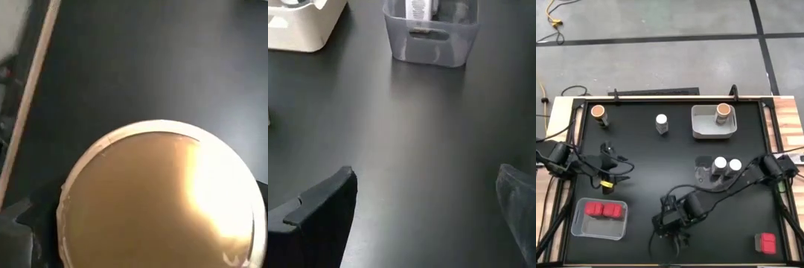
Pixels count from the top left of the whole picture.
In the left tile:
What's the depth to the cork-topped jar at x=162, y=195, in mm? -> 65 millimetres.
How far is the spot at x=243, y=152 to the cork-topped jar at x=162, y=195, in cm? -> 15.1 centimetres.
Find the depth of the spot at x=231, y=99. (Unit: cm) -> 19.7 centimetres.
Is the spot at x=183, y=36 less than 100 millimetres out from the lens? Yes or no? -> No.
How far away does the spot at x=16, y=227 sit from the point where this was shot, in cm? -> 5.7 centimetres.
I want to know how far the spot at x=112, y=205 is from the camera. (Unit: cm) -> 6.7 centimetres.
